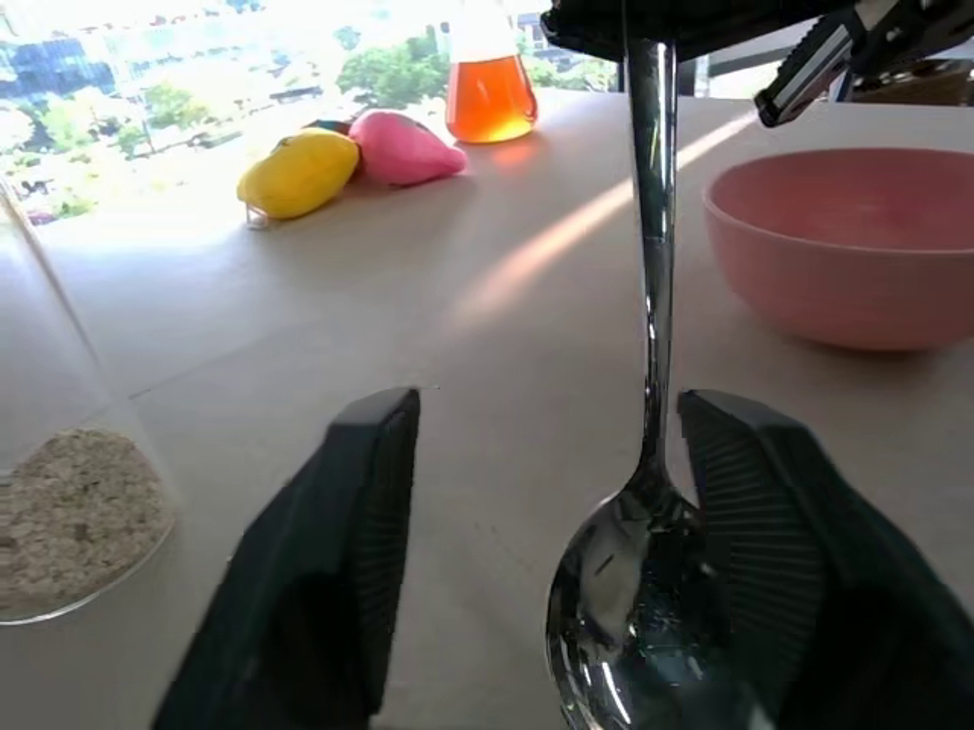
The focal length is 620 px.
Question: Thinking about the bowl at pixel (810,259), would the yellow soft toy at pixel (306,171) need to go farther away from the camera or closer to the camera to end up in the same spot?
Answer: Closer

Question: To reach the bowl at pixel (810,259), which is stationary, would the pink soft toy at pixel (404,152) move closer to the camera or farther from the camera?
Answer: Closer

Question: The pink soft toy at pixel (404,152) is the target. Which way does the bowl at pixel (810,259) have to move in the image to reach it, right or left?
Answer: Left

